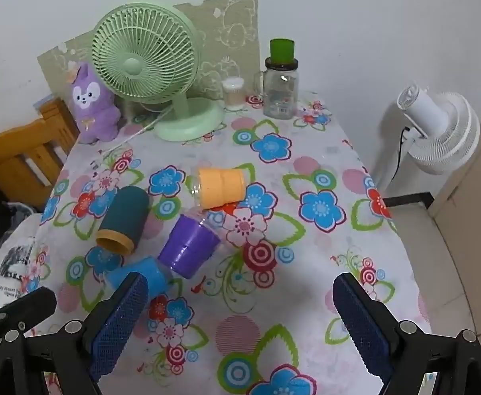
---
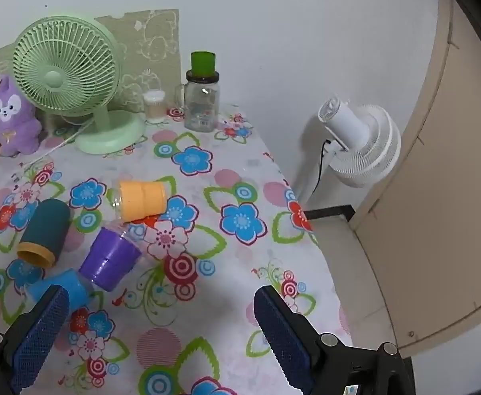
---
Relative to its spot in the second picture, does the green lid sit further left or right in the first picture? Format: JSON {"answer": "right"}
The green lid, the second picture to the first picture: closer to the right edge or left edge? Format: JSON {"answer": "right edge"}
